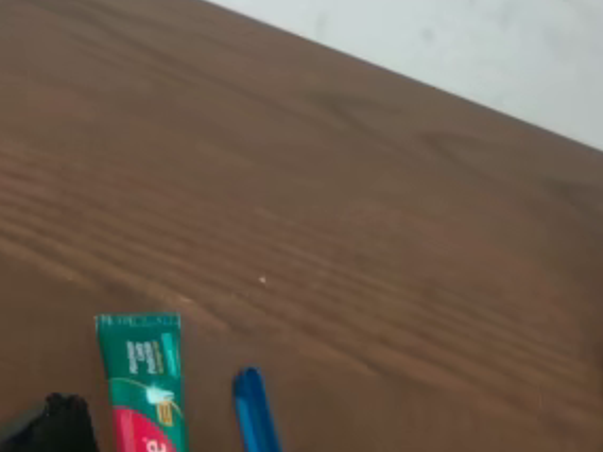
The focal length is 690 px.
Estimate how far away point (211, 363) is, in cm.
30.0
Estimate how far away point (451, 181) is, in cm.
50.2
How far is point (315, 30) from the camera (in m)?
0.61
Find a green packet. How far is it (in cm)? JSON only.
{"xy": [139, 338], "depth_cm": 28.3}
